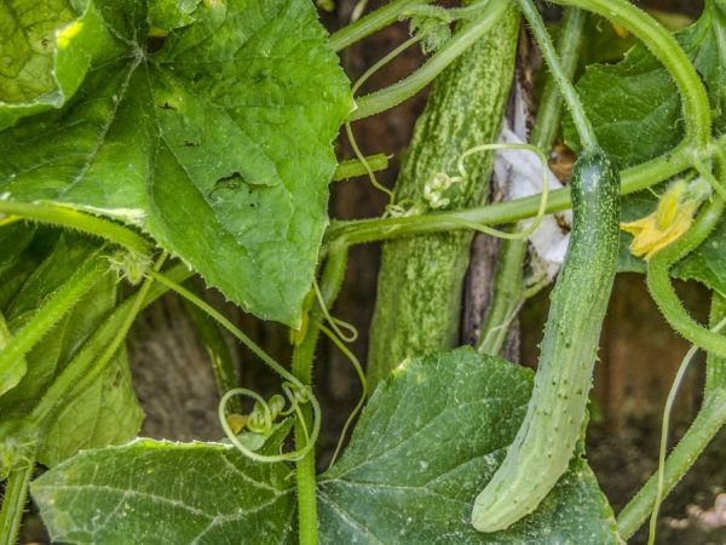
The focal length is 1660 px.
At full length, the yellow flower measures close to 5.1 cm.
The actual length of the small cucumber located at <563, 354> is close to 17.2 cm.
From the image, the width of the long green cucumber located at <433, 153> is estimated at 4.5 cm.
